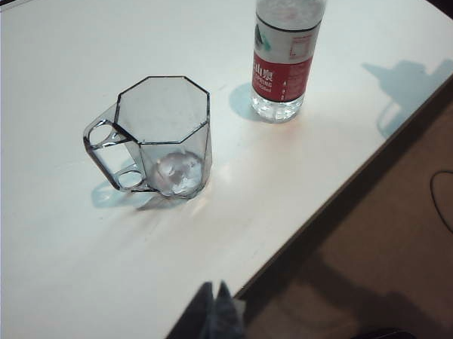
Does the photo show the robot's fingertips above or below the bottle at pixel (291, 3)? below
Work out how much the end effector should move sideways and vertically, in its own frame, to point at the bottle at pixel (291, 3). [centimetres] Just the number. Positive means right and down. [4.5, -5.3]
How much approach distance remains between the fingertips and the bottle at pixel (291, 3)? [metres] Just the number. 0.270
